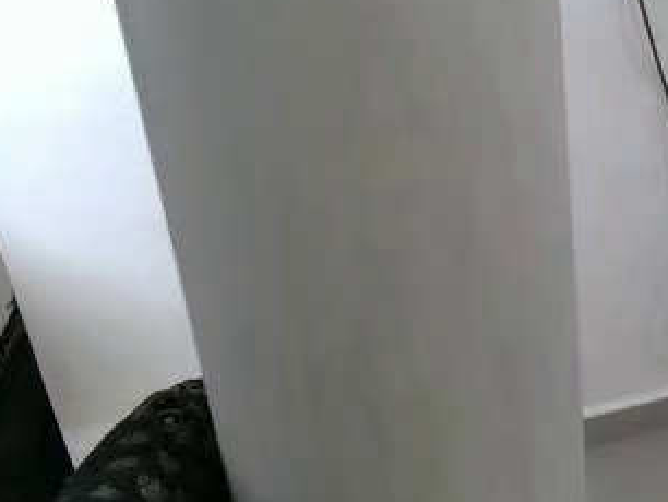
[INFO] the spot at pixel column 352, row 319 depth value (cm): 6.8
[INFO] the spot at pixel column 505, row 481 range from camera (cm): 7.2
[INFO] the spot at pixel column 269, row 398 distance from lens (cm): 7.1
